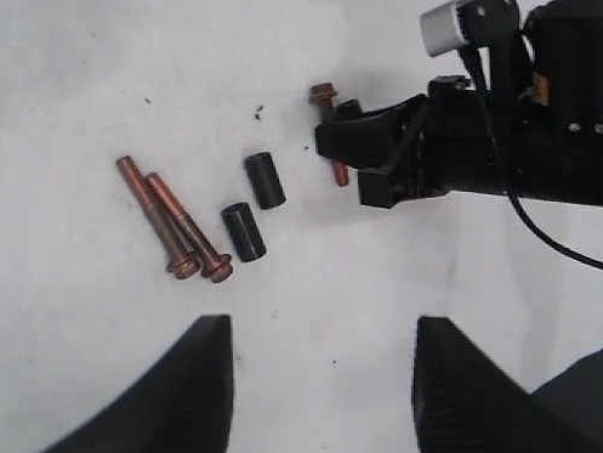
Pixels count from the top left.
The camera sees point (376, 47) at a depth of 44.5 centimeters.
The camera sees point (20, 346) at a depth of 29.1 centimeters.
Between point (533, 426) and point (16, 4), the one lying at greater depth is point (16, 4).
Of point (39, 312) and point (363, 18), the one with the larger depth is point (363, 18).
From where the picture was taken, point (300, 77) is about 39.7 centimeters away.
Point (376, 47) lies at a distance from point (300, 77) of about 8.3 centimeters.
